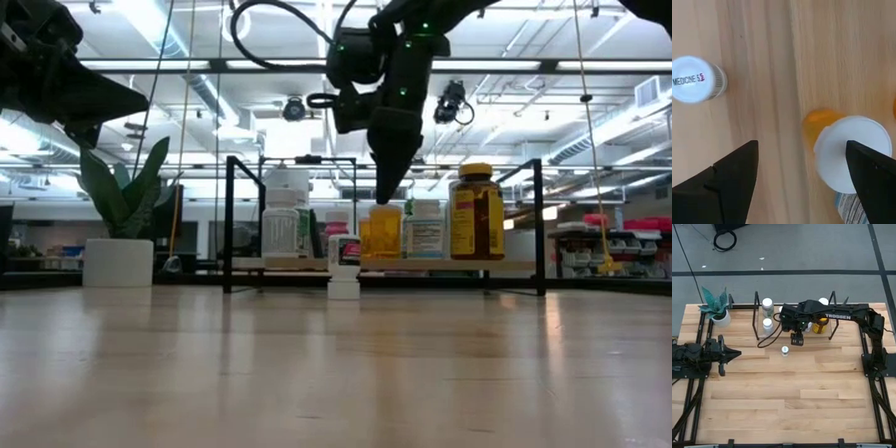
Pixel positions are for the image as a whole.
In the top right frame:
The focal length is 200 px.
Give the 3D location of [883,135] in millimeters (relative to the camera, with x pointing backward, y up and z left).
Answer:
(-113, -14, -56)

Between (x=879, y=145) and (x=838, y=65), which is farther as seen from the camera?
(x=838, y=65)

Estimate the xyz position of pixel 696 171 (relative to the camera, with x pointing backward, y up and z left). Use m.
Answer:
(-0.222, -0.066, 0.097)

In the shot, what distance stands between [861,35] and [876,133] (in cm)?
9.9

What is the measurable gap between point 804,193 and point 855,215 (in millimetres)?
95

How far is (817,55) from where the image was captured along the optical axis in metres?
0.170

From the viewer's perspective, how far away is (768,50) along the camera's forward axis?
20.9cm

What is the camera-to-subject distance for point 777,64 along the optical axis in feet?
0.694

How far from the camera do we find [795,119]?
0.221 m

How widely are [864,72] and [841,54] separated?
0.086 feet

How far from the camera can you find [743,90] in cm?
21.3

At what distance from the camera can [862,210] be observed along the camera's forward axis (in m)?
0.140

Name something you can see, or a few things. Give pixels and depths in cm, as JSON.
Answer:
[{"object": "orange bottle", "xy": [836, 154], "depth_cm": 11.0}]

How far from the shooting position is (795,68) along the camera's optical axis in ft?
0.570

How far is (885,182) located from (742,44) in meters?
0.183

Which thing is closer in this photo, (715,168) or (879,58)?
(715,168)

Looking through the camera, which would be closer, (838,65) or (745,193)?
(745,193)

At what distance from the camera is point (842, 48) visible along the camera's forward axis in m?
0.171
